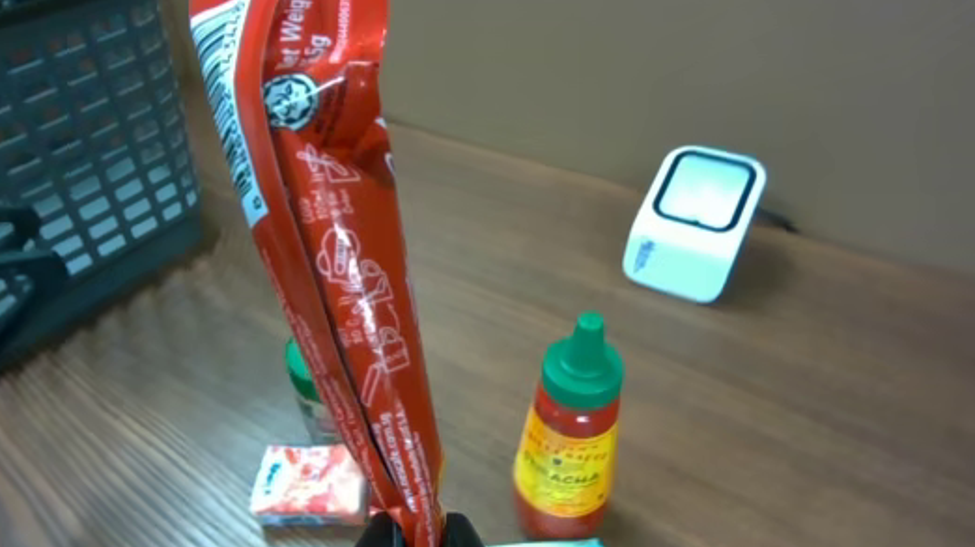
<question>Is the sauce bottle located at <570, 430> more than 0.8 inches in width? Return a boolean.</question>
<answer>true</answer>
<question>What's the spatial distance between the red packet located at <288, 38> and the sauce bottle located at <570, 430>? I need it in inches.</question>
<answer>about 10.9 inches</answer>
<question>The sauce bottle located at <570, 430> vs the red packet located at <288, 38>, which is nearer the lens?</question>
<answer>the red packet</answer>
